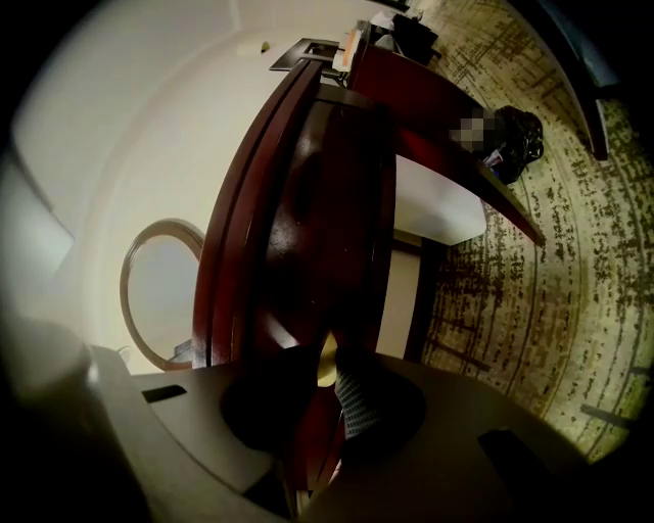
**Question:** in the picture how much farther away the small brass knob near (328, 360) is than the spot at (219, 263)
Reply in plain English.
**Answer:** The small brass knob near (328, 360) is farther by 3.0 centimeters.

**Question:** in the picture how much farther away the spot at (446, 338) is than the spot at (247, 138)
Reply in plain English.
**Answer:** The spot at (446, 338) is farther by 50.9 centimeters.

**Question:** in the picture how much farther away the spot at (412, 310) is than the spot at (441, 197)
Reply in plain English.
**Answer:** The spot at (412, 310) is farther by 33.1 centimeters.

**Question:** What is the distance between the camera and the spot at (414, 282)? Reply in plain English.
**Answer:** Close to 72.1 centimeters.

